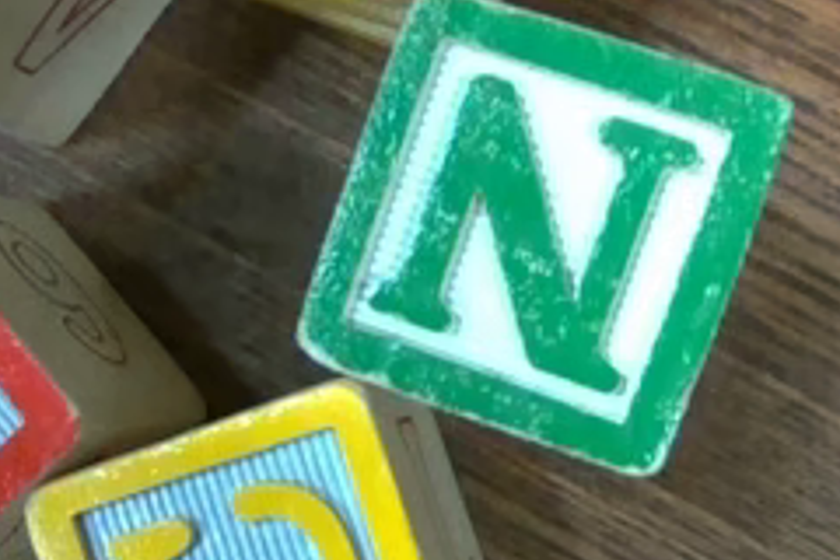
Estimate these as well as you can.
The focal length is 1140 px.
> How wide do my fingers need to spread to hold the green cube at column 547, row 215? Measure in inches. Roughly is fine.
Around 1 inch.
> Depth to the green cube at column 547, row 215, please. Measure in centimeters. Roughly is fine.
Around 8 centimeters.
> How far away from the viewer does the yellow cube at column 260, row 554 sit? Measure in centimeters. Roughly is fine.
Around 9 centimeters.
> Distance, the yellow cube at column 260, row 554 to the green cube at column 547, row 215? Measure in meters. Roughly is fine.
Around 0.03 meters.
